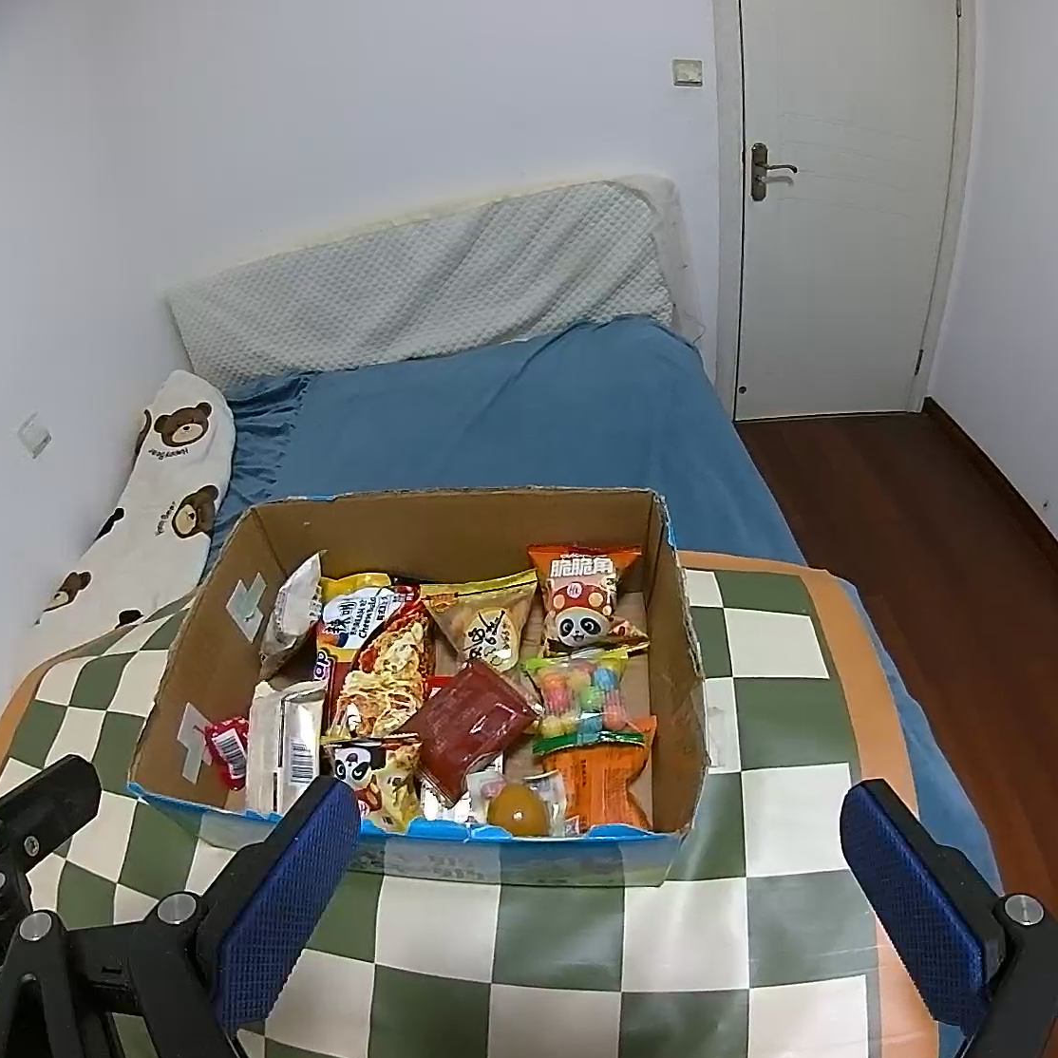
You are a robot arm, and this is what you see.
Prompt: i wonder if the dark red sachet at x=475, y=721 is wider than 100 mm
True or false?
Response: False.

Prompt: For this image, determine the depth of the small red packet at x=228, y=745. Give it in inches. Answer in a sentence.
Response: The distance from the camera to the small red packet at x=228, y=745 is 13.9 in.

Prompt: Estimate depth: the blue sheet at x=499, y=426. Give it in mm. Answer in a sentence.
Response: From where the picture was taken, the blue sheet at x=499, y=426 is about 1253 mm away.

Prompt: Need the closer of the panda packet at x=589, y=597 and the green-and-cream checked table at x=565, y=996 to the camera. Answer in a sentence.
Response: Between the panda packet at x=589, y=597 and the green-and-cream checked table at x=565, y=996, the one more in the foreground is the green-and-cream checked table.

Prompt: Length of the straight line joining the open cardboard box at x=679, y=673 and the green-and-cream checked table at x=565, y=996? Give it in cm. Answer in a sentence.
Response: The 3D distance between the open cardboard box at x=679, y=673 and the green-and-cream checked table at x=565, y=996 comes to 21.7 cm.

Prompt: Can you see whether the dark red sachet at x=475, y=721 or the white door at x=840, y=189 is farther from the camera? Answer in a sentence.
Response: Of the dark red sachet at x=475, y=721 and the white door at x=840, y=189, the more distant from the viewpoint is the white door.

